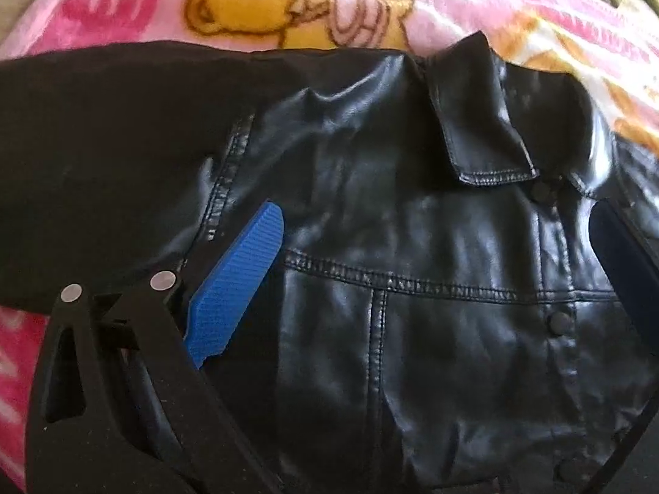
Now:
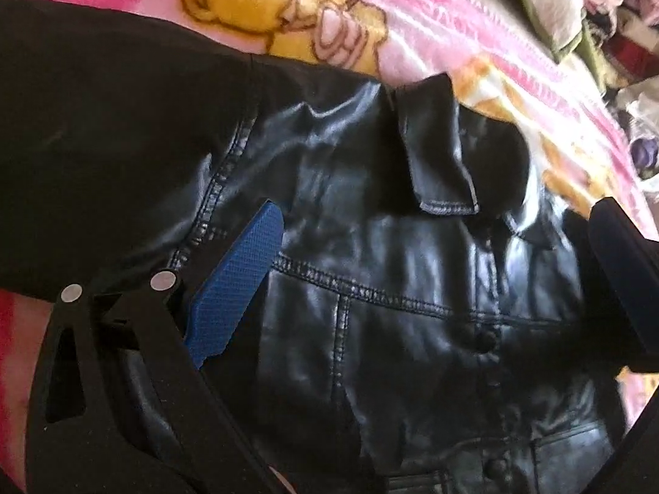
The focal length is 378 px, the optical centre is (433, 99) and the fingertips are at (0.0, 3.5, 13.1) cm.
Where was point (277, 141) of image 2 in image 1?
[284, 134]
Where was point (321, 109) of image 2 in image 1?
[330, 92]
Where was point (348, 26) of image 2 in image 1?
[366, 5]
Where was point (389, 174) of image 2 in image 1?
[426, 149]
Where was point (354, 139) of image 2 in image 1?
[379, 118]
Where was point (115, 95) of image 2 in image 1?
[118, 119]
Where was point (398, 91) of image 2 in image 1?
[428, 60]
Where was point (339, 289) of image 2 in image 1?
[373, 284]
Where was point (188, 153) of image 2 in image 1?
[188, 161]
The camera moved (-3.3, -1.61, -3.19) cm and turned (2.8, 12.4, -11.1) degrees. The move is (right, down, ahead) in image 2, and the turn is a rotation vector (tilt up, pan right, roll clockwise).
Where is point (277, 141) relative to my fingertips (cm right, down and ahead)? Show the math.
Match in image 1: (284, 134)
Lens distortion: small
With the camera's turn undone = (284, 134) rotated by (-2.8, -12.4, 11.1) degrees = (172, 116)
Shift in x = 172 − 277 = -105 px
Pixels from centre = 172 − 433 = -261 px
Depth = (focal length × move right − pixels from centre × move ahead) ÷ shift = (378 × (-3.3) − (-261) × (-3.19)) ÷ (-105) = (-1247.4 − 832.59) ÷ (-105) = -2079.99 ÷ (-105) = 19.8 cm
Right of the camera ≈ -8.8 cm
Down from the camera ≈ 2.4 cm
Offset = (right, down, depth) − fingertips = (-8.8, 2.4, 19.8) − (0.0, 3.5, 13.1) = (-8.8, -1.1, 6.7) cm
If I closed now, would that point be between the fingertips? no
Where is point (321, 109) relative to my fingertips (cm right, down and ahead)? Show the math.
Match in image 1: (330, 92)
Lens distortion: small
With the camera's turn undone = (330, 92) rotated by (-2.8, -12.4, 11.1) degrees = (238, 81)
Shift in x = 238 − 321 = -83 px
Pixels from centre = 238 − 433 = -195 px
Depth = (focal length × move right − pixels from centre × move ahead) ÷ shift = (378 × (-3.3) − (-195) × (-3.19)) ÷ (-83) = (-1247.4 − 622.05) ÷ (-83) = -1869.45 ÷ (-83) = 22.5 cm
Right of the camera = (x − centre x) × depth ÷ focal length = (321 − 433) × 22.5 ÷ 378 = -6.7 cm
Down from the camera = (y − centre y) × depth ÷ focal length = (109 − 99) × 22.5 ÷ 378 = 0.6 cm
Offset = (right, down, depth) − fingertips = (-6.7, 0.6, 22.5) − (0.0, 3.5, 13.1) = (-6.7, -2.9, 9.4) cm
If I closed now, would that point be between the fingertips? no
